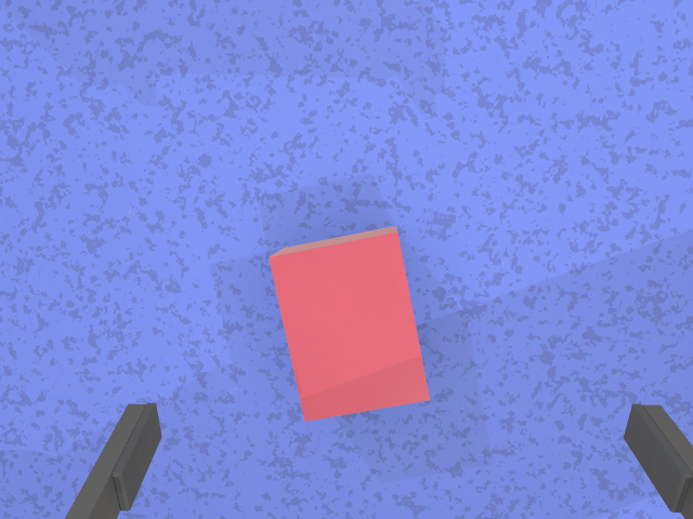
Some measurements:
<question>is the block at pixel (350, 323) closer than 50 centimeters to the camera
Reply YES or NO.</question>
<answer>YES</answer>
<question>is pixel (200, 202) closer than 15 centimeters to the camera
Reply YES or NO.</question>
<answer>NO</answer>
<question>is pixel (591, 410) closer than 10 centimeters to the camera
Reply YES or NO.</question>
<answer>NO</answer>
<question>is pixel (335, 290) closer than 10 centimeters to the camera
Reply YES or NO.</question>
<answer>NO</answer>
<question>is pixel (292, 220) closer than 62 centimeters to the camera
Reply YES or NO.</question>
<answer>YES</answer>
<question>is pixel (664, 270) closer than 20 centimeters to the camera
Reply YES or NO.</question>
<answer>NO</answer>
